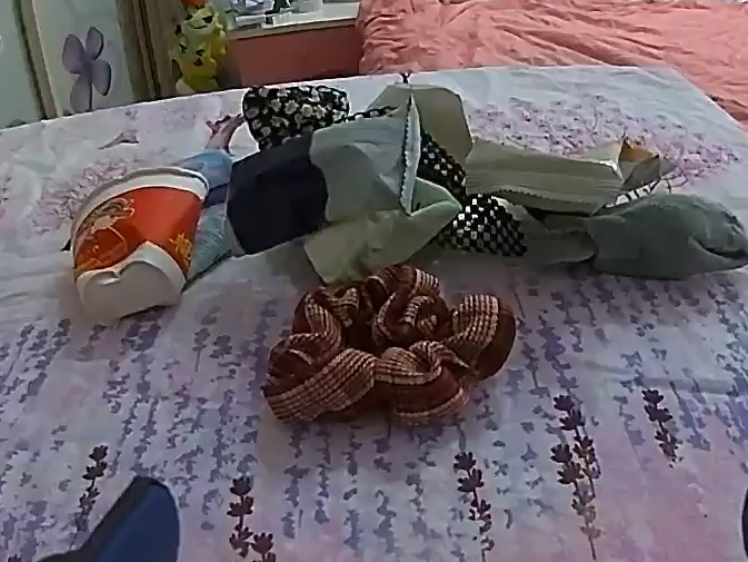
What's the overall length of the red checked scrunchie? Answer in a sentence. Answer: It's 9.5 cm long.
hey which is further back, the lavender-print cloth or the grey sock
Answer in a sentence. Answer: The grey sock is the more distant one.
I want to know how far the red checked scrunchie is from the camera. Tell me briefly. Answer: Close to 27.6 cm.
